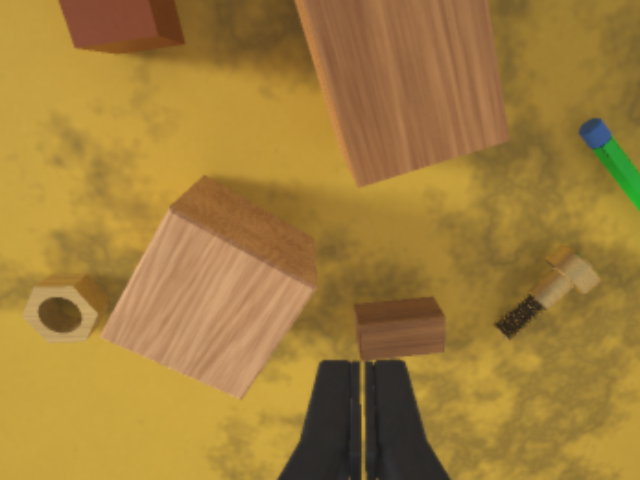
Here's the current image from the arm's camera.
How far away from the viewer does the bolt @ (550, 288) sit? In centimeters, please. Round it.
19 centimeters
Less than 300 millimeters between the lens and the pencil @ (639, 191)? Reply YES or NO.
YES
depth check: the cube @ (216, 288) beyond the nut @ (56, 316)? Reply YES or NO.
NO
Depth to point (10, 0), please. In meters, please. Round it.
0.17 meters
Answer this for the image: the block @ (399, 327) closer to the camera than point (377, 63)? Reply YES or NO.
NO
